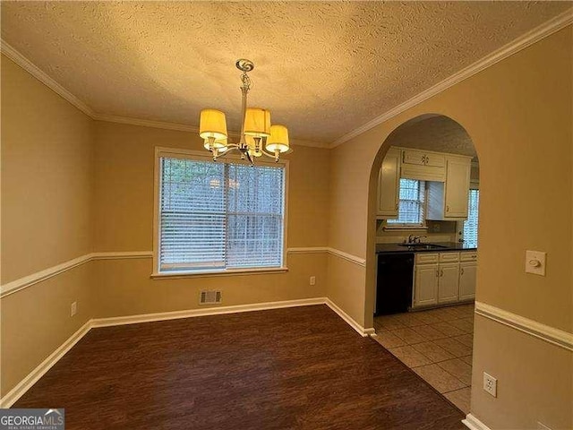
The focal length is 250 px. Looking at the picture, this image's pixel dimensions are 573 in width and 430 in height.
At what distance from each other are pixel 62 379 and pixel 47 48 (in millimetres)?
2503

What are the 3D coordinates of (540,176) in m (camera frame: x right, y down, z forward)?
(1.41, -0.22, 1.39)

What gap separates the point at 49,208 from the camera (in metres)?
2.14

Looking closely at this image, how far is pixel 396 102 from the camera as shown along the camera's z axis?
236 cm

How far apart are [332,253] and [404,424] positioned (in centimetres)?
223

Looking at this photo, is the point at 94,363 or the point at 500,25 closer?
the point at 500,25

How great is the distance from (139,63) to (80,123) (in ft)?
4.33

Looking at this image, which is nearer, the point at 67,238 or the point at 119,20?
the point at 119,20

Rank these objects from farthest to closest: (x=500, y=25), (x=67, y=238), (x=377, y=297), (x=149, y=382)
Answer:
(x=377, y=297), (x=67, y=238), (x=149, y=382), (x=500, y=25)

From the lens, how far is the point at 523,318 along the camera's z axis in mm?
1458

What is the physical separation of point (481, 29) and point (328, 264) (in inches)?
123

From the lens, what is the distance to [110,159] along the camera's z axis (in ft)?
9.76

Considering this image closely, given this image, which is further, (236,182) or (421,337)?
(236,182)

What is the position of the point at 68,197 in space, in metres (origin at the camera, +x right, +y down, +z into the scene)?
(-2.10, -0.17, 2.43)

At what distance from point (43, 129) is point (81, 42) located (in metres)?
0.87

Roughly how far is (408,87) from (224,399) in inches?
113

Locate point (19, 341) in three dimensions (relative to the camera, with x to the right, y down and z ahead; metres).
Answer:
(-1.99, 0.94, 1.87)

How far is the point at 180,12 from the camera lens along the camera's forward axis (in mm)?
1351

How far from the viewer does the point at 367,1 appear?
4.09ft

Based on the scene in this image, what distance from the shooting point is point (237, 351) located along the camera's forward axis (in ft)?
8.32

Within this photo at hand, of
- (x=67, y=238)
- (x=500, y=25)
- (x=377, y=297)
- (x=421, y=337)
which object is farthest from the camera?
(x=377, y=297)

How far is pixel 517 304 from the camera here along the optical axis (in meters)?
1.50

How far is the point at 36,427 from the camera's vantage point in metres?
1.65
